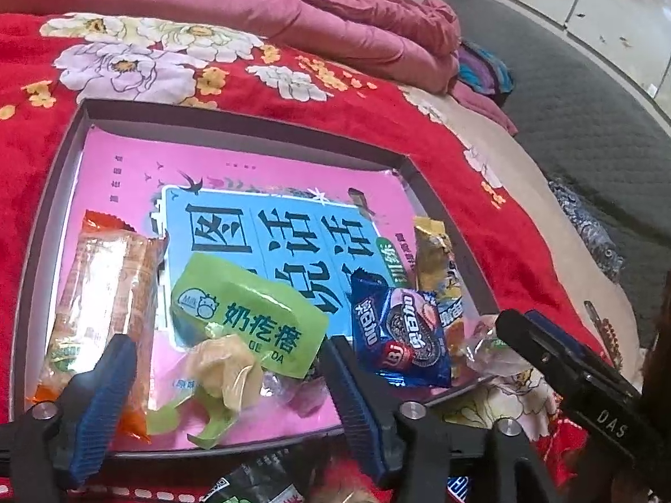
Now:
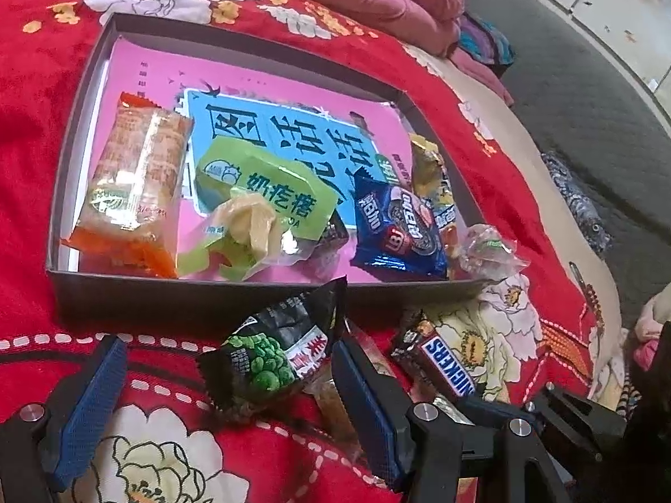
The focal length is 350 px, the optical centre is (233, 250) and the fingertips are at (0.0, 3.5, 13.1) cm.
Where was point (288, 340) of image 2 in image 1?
[263, 499]
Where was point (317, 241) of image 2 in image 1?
[302, 378]
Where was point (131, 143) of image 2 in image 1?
[93, 283]
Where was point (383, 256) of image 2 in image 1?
[381, 373]
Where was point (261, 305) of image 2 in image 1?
[236, 463]
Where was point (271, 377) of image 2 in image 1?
out of view
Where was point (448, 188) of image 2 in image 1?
[455, 278]
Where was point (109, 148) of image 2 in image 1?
[69, 292]
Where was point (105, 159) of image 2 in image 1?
[65, 306]
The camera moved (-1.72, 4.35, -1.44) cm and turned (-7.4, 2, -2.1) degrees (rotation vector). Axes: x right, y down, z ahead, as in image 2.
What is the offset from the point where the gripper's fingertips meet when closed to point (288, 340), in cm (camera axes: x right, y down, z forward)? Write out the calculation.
Match in image 1: (263, 499)
Lens distortion: too large to triangulate
Depth by eye ≈ 13.2 cm
Right of the camera ≈ 2.2 cm
Down from the camera ≈ 3.5 cm
From the fingertips = (right, down, depth) − fingertips = (2.2, 3.5, 13.2) − (0.0, 3.5, 13.1) = (2.2, 0.0, 0.1) cm
Between the fingers? maybe
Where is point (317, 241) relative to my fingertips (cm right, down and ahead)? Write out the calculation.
Match in image 1: (302, 378)
Lens distortion: too large to triangulate
Depth by eye ≈ 16.8 cm
Right of the camera = (x − centre x) × depth / focal length = (317 − 233) × 16.8 / 350 = 4.0 cm
Down from the camera = (y − centre y) × depth / focal length = (241 − 250) × 16.8 / 350 = -0.4 cm
From the fingertips = (right, down, depth) − fingertips = (4.0, -0.4, 16.8) − (0.0, 3.5, 13.1) = (4.0, -3.9, 3.7) cm
Between the fingers? no
